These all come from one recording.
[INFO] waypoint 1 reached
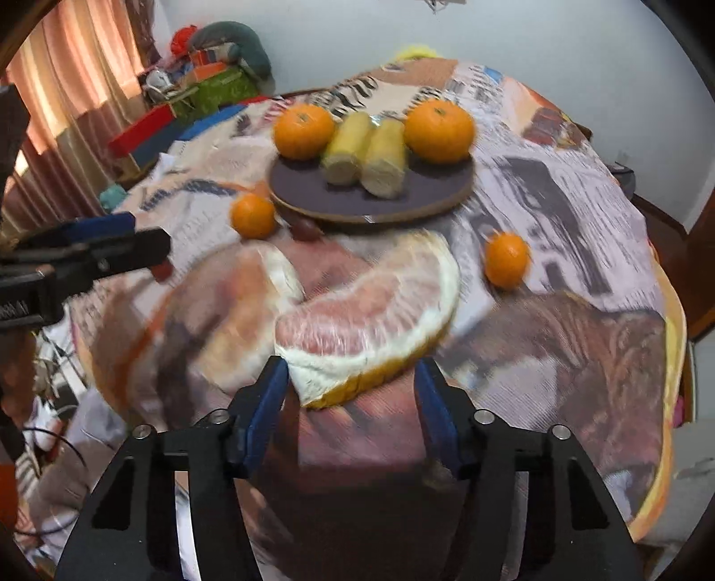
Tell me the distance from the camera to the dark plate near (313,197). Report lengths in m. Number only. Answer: 0.222
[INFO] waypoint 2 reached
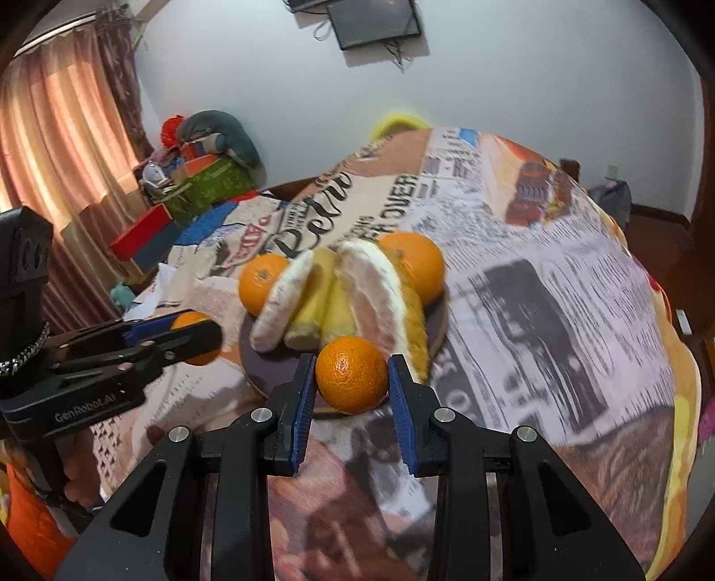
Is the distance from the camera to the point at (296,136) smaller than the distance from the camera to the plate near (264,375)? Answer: nope
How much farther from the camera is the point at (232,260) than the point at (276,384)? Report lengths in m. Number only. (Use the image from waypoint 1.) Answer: 0.091
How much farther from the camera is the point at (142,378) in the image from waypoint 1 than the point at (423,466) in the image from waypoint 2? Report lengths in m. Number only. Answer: 0.076
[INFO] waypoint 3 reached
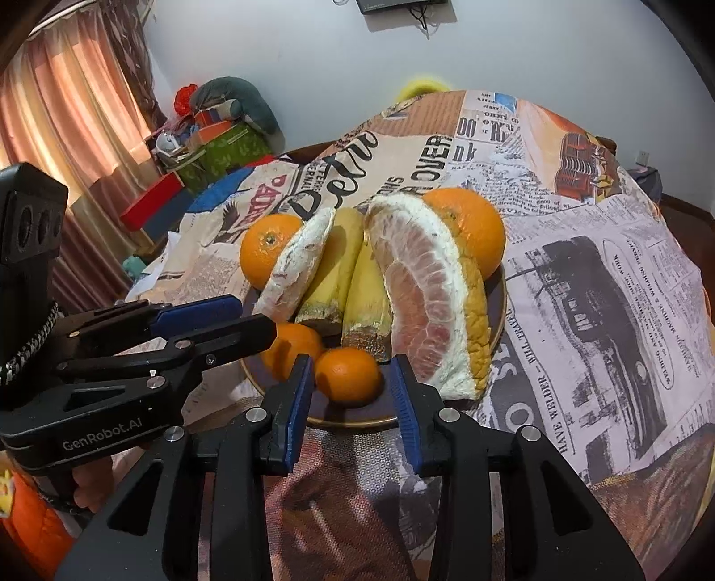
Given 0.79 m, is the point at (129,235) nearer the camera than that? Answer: nope
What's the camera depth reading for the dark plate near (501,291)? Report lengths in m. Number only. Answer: 0.151
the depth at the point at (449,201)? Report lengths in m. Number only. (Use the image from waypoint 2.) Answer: 0.392
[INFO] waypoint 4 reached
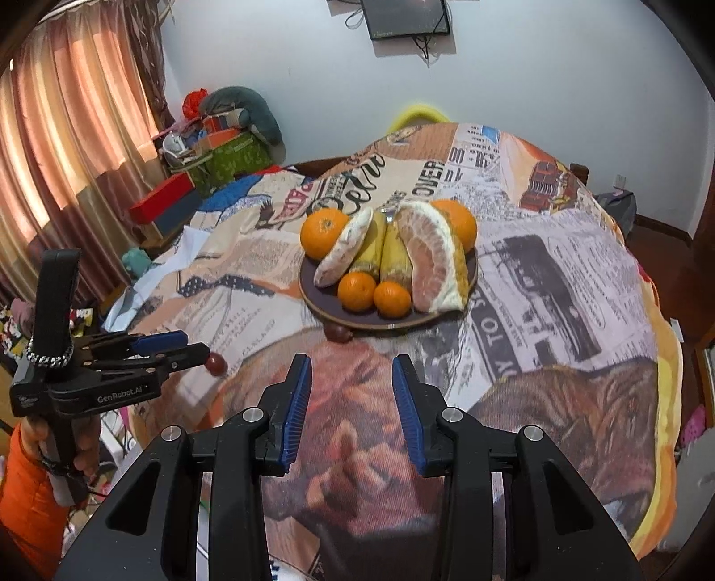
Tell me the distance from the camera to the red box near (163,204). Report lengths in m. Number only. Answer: 0.886
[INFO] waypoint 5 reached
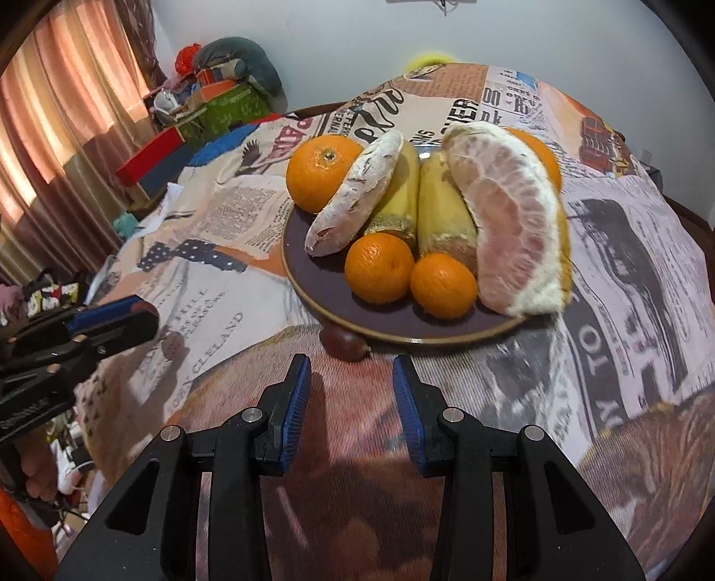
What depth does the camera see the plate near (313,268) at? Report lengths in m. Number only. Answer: 0.170
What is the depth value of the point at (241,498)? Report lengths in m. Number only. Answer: 0.046
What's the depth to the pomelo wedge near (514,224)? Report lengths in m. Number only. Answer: 0.110
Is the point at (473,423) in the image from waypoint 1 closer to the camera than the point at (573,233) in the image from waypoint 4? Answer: yep
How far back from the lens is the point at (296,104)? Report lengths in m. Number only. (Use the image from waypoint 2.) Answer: 1.232
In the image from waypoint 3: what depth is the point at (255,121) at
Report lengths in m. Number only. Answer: 1.296
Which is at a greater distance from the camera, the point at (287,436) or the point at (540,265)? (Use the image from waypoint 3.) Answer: point at (540,265)
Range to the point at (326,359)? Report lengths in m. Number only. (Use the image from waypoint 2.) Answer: 0.108
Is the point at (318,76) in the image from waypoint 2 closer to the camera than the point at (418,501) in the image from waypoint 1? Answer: nope
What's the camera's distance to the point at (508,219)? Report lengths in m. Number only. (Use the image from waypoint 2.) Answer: 0.307
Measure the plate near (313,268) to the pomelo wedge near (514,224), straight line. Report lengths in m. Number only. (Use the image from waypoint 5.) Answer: 0.118
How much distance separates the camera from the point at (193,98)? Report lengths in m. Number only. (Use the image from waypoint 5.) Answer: 1.017
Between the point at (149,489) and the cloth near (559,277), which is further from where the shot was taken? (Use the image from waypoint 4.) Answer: cloth near (559,277)
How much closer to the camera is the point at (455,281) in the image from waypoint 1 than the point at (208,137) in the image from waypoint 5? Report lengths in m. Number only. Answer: 1.058
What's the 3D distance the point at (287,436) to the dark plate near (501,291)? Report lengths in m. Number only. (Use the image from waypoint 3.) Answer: 0.144
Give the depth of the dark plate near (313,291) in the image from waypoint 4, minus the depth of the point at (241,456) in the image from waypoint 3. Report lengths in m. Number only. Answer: 0.228
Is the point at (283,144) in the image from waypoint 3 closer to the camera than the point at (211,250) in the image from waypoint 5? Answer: nope
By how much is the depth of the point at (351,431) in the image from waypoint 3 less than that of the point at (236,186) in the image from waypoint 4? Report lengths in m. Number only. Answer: 0.876
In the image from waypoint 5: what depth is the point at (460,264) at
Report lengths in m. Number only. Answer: 0.121
